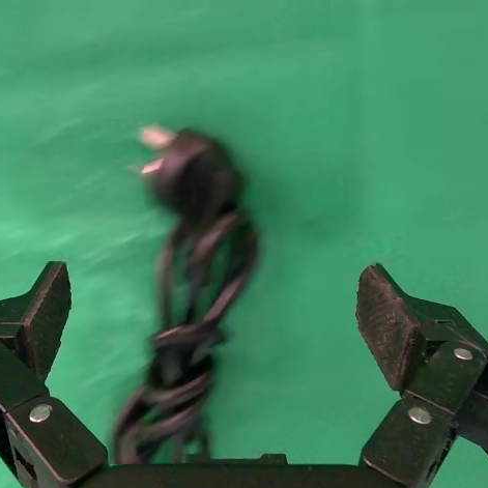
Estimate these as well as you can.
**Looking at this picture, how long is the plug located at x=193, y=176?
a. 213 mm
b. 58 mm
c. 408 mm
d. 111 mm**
b

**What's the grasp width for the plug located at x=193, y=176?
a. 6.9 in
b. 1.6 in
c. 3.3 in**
b

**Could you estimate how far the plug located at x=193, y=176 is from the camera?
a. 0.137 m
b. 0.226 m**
b

